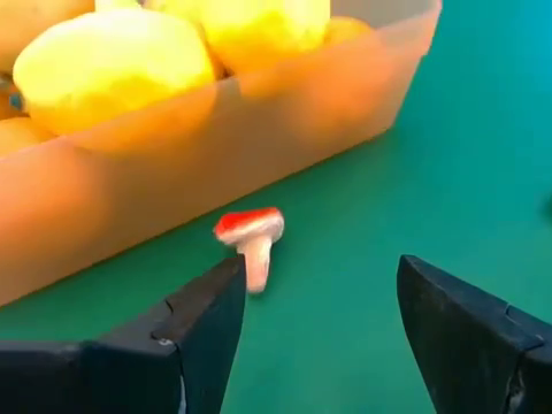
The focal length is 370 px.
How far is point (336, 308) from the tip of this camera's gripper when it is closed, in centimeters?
4.4

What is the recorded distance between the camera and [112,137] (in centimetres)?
11.8

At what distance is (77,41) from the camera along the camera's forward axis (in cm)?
12.1

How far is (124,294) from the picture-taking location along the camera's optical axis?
0.15 metres

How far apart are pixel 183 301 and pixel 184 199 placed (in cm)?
9.0

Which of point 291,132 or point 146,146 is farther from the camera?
point 291,132

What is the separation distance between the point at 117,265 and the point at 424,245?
0.444 ft

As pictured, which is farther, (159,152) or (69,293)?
(69,293)

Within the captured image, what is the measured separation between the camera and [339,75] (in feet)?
0.50

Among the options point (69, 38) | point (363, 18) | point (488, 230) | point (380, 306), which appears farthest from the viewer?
point (363, 18)

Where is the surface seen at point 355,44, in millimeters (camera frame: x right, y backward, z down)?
(32, -147, -64)

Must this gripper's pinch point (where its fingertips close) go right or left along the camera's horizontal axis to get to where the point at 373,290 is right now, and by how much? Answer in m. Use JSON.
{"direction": "right", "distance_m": 0.028}

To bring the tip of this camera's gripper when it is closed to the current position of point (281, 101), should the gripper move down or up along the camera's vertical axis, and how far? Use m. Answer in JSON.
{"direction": "up", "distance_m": 0.062}

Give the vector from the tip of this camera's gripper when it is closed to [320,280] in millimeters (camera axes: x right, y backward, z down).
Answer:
(7, -46, 10)

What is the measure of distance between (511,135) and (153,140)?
0.648 ft

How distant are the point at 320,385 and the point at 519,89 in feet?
0.76

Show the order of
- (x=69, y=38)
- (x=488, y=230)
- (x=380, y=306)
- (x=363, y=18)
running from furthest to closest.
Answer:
(x=363, y=18) → (x=488, y=230) → (x=380, y=306) → (x=69, y=38)

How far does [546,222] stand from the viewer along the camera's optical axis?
0.17m

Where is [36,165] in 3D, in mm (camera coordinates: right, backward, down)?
(-72, -111, -13)

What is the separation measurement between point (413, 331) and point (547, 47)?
0.29m

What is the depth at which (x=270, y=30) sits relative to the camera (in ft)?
0.44

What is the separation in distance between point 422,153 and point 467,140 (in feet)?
0.10

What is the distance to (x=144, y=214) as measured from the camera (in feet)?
0.50

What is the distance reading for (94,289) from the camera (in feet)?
0.51

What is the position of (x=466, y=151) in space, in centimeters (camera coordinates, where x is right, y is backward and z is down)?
(10.5, -20.4, -3.1)

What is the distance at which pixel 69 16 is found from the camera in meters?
0.16

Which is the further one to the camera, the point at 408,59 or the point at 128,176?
the point at 408,59
